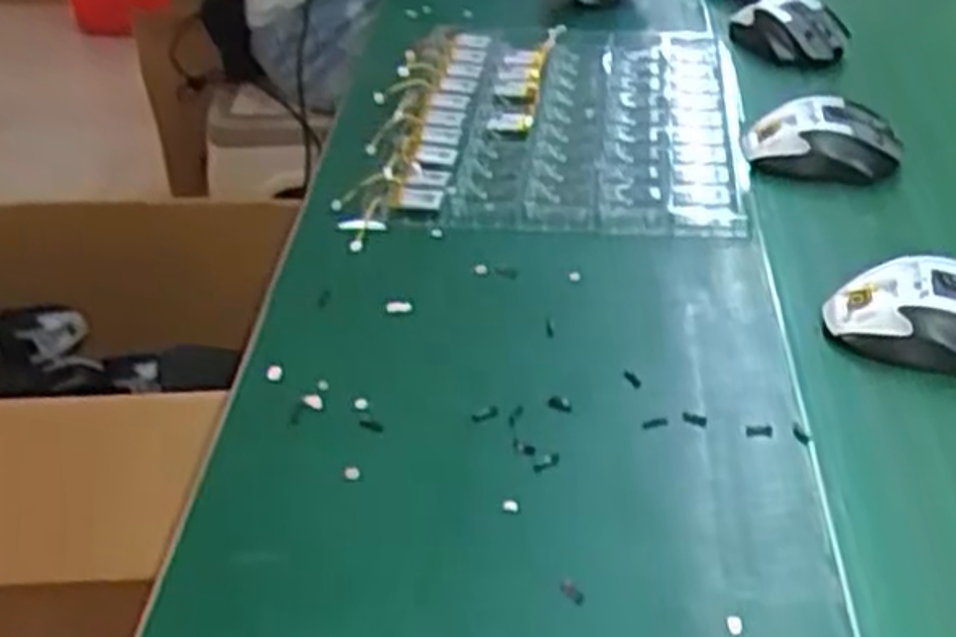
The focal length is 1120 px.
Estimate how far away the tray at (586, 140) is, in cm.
83.9
